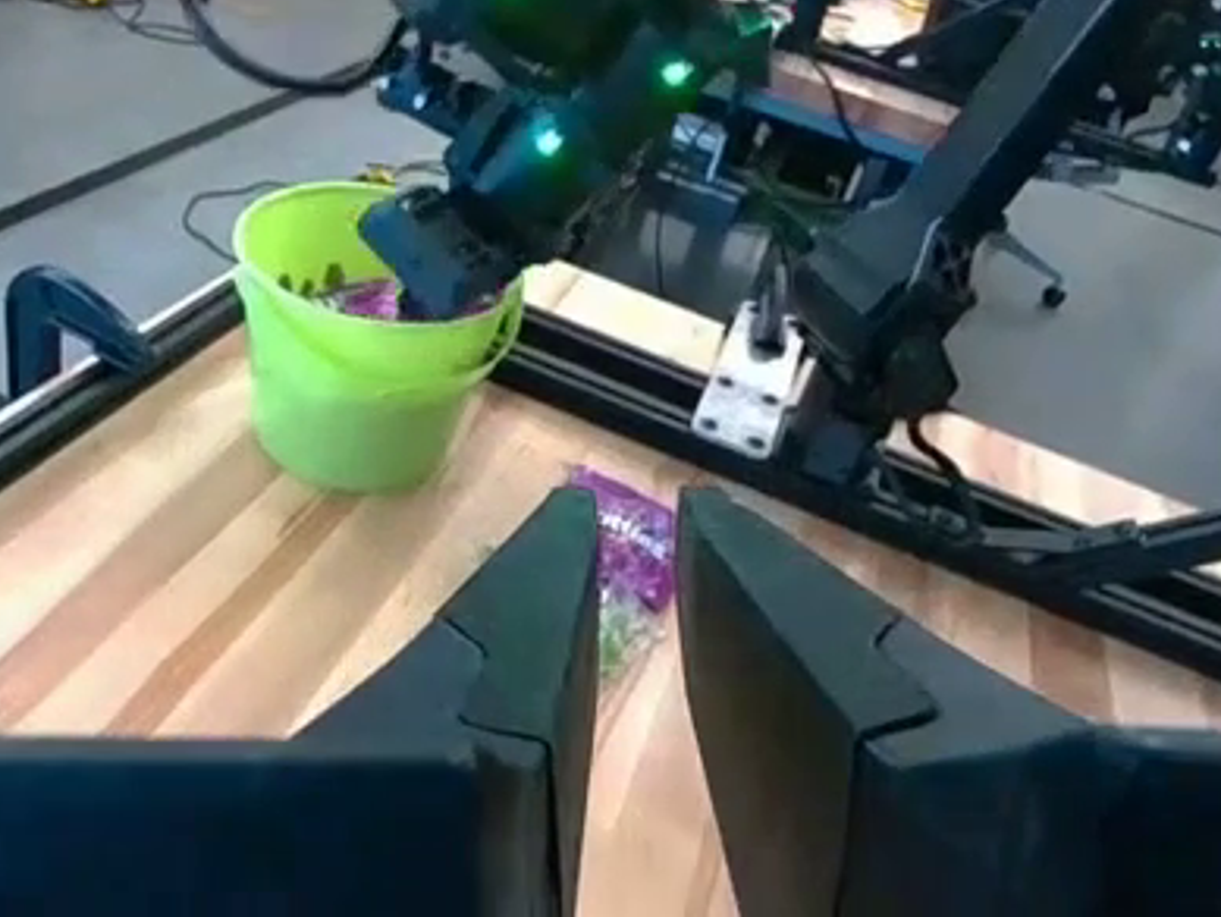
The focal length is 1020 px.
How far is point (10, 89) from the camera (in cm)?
291.4
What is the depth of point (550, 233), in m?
0.447
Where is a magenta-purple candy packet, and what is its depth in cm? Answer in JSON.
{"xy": [641, 544], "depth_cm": 54.4}
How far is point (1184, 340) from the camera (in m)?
3.327
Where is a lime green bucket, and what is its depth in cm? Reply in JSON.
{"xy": [362, 381], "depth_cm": 47.9}
